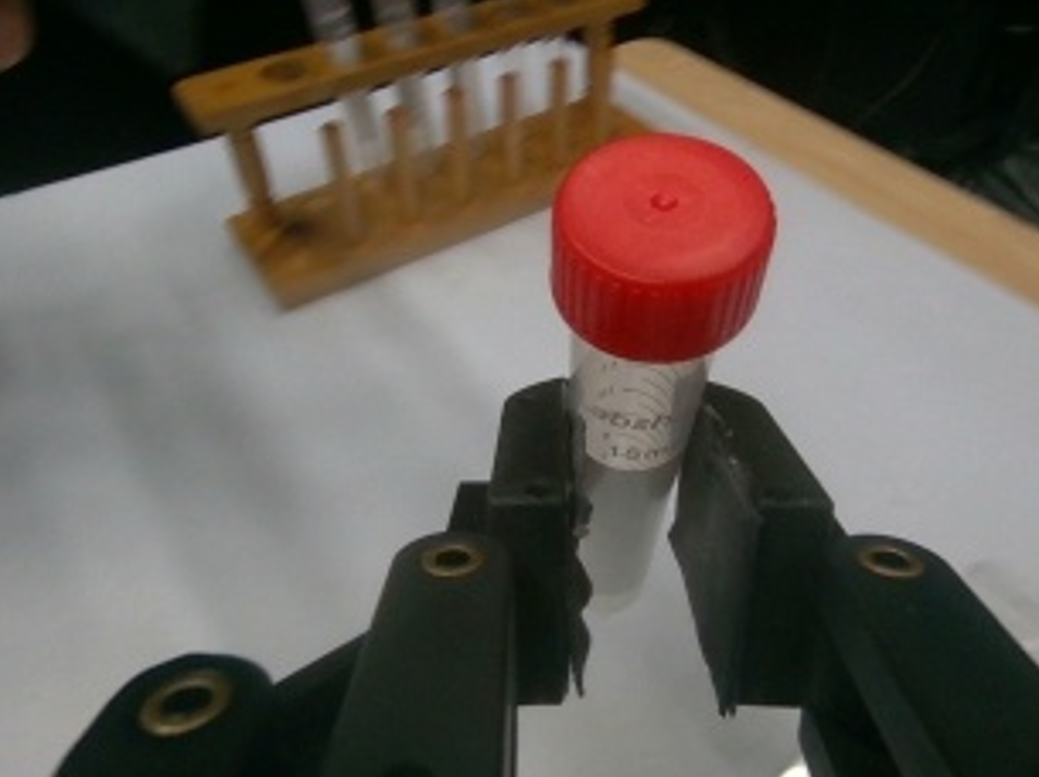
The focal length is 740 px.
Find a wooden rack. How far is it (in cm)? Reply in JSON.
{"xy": [352, 226], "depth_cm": 35.0}
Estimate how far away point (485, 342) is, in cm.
33.2
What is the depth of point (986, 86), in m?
1.396
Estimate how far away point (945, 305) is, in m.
0.353
